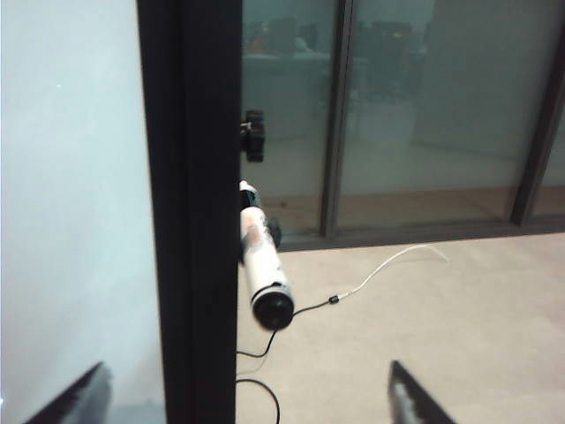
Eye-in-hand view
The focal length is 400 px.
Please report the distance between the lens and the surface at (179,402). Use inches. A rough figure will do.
8 inches
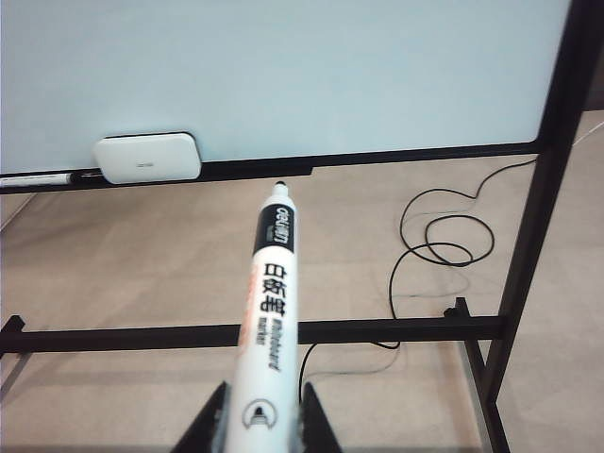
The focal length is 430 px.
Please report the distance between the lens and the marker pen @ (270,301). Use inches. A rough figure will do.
5 inches
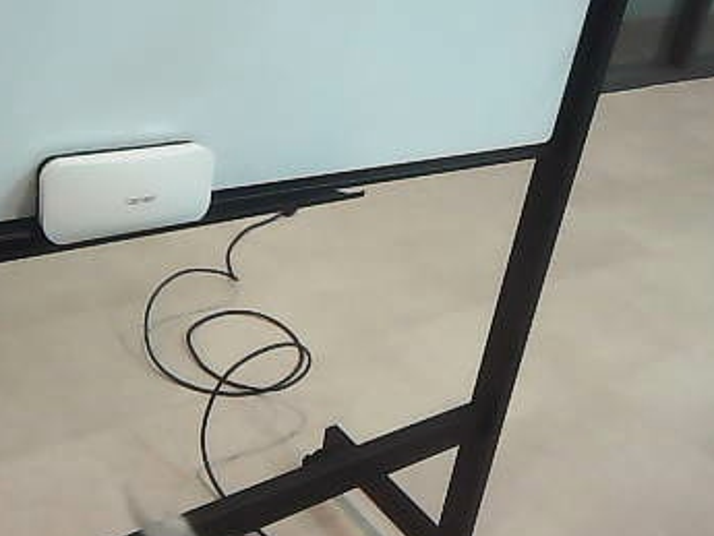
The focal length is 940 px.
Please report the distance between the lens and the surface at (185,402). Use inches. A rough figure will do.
63 inches
